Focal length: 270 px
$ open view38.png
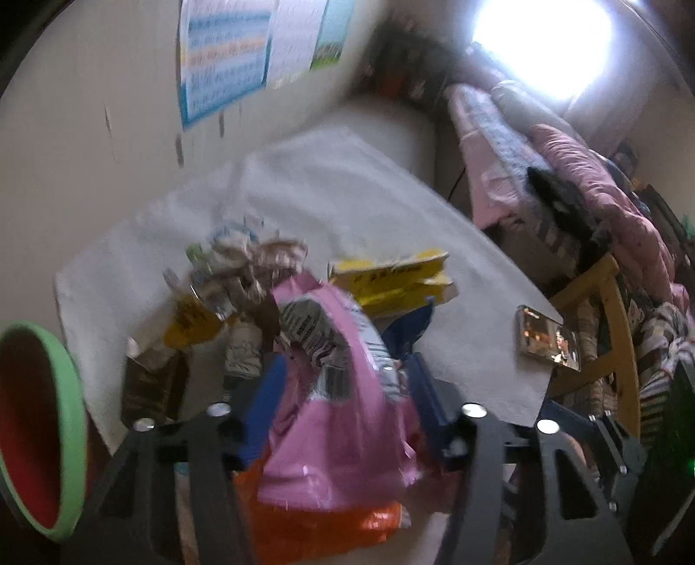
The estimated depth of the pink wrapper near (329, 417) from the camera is eleven centimetres.
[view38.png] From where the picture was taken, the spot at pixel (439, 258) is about twenty-six centimetres away.
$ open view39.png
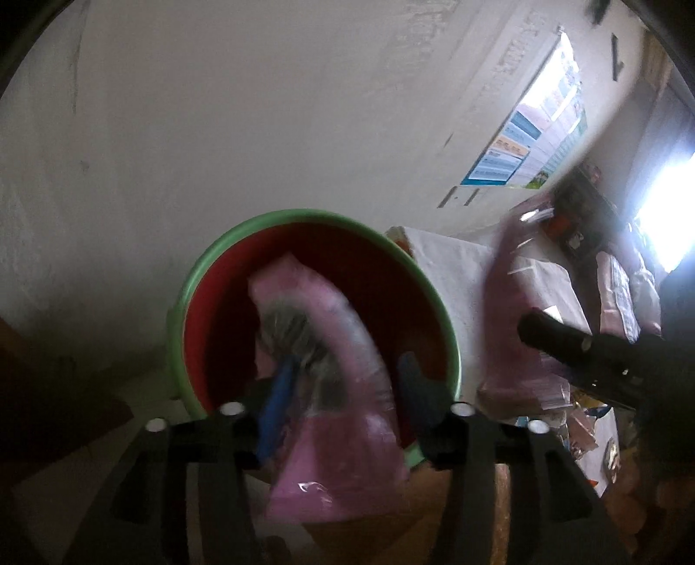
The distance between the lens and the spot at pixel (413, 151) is forty-four centimetres.
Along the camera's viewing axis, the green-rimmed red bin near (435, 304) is twenty-four centimetres out.
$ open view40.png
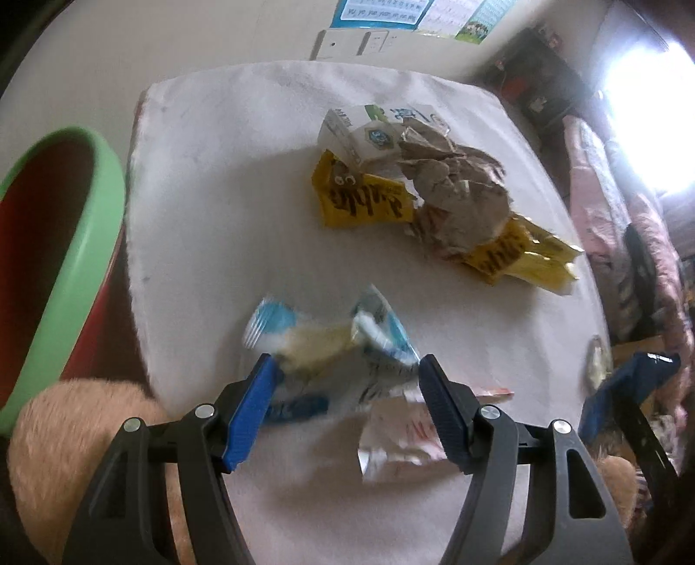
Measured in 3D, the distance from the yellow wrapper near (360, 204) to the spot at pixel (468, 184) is six centimetres.
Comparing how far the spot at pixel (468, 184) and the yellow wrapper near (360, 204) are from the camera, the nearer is the spot at pixel (468, 184).
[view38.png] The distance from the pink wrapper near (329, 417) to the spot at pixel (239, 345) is ten centimetres.
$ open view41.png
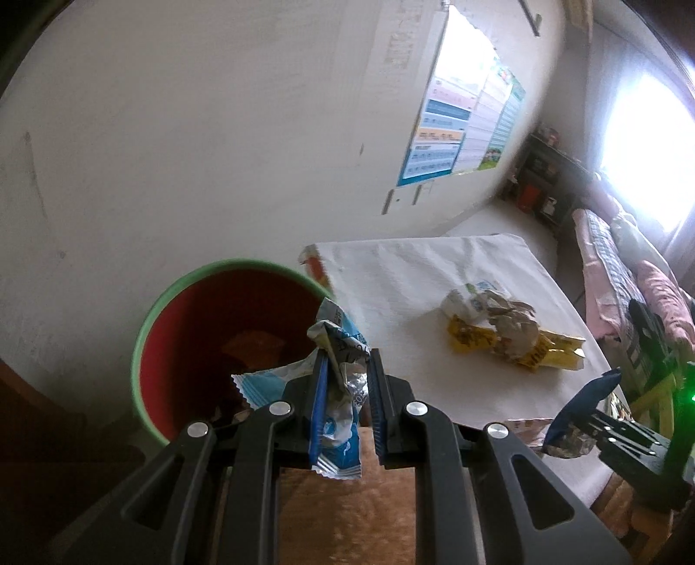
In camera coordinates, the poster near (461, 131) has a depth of seventy-eight centimetres.
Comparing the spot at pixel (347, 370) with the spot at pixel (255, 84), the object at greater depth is the spot at pixel (255, 84).
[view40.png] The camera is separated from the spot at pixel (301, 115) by eighteen centimetres.
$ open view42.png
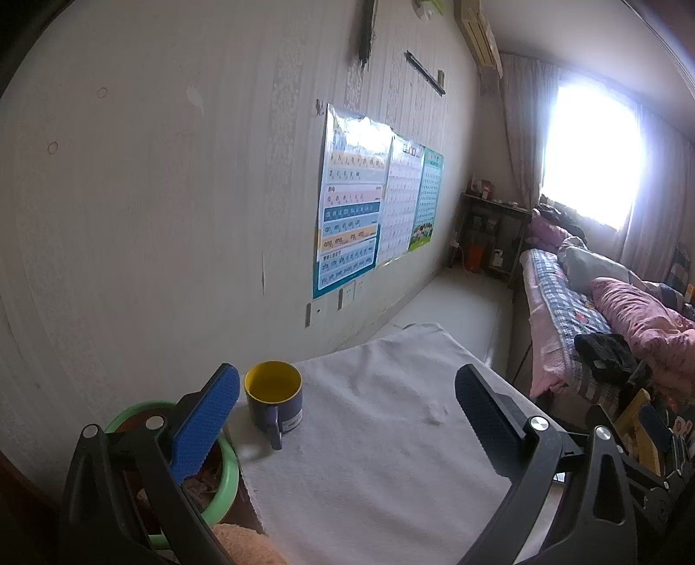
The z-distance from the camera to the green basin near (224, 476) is twenty-four centimetres.
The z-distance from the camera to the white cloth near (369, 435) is thirty-seven centimetres.
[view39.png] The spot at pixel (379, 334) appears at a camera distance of thirty centimetres.
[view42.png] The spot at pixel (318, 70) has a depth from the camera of fifty centimetres.
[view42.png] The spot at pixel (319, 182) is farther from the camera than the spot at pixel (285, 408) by thirty-five centimetres.
